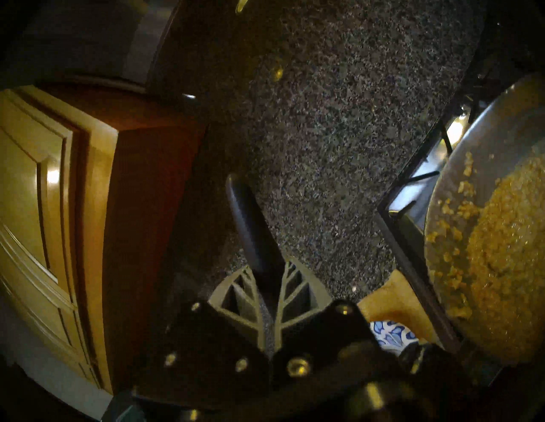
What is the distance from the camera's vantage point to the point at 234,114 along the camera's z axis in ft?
1.52

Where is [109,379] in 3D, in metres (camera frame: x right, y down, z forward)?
(-0.627, 0.669, 0.616)

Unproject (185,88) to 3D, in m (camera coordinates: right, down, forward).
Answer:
(-0.194, -0.281, 0.451)

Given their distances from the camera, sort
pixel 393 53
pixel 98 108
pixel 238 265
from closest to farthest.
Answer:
pixel 98 108 < pixel 393 53 < pixel 238 265

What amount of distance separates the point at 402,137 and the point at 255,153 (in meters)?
0.34

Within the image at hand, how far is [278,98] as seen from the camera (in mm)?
438

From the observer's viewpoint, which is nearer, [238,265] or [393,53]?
[393,53]

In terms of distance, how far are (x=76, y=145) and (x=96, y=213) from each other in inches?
4.13

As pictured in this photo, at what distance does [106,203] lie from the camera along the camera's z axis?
0.27 meters

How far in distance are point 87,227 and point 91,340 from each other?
17.49 inches

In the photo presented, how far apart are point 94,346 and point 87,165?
1.986 feet

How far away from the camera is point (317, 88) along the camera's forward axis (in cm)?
41.9

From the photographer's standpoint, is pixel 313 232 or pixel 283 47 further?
pixel 313 232

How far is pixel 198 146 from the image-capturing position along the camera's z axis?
19.66 inches

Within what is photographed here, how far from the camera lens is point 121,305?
491 mm

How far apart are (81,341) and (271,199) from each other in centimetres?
69.4

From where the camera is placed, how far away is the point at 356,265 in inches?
18.13

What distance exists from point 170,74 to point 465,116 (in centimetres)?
60.9

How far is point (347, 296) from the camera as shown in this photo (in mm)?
431

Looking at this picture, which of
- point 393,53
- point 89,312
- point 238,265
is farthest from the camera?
point 238,265

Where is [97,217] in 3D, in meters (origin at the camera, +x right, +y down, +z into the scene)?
(-0.264, 0.013, 0.287)

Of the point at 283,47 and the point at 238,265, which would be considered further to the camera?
the point at 238,265

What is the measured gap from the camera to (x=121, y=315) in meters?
0.52
